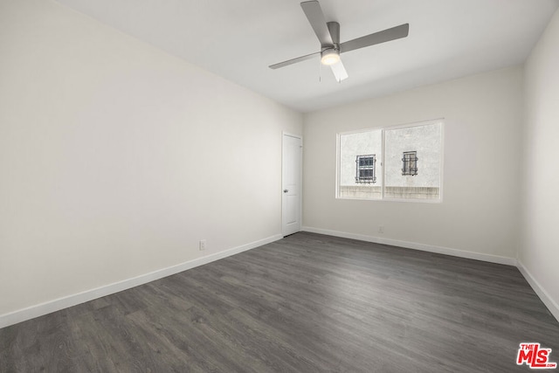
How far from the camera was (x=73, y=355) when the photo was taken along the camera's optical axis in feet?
4.98

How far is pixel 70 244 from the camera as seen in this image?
2.12m

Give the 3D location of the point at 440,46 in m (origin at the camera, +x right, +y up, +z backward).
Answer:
(1.91, 1.65, -2.63)

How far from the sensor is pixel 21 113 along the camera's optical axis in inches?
73.2

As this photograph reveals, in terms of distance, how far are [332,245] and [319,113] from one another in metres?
2.92

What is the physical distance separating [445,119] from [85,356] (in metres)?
5.04

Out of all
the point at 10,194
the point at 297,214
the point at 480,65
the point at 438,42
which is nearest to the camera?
the point at 10,194

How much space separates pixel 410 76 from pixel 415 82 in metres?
0.31

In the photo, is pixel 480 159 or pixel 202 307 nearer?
pixel 202 307

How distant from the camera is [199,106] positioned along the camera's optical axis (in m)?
3.17

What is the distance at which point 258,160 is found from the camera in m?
4.14

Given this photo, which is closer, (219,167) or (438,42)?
(438,42)

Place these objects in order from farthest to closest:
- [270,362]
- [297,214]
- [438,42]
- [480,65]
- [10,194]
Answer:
1. [297,214]
2. [480,65]
3. [438,42]
4. [10,194]
5. [270,362]

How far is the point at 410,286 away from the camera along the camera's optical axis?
99.4 inches

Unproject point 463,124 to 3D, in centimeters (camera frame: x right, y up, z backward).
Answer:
(286, 96, -346)

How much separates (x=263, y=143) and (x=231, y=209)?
142 centimetres

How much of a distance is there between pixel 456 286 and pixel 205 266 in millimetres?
3109

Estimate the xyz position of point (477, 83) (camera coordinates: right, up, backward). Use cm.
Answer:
(297, 155, -334)

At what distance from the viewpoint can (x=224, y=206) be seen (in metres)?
3.56

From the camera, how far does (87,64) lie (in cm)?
220

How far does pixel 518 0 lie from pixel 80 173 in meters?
4.33

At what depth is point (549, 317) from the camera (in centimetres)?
193

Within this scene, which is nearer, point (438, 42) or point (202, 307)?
point (202, 307)
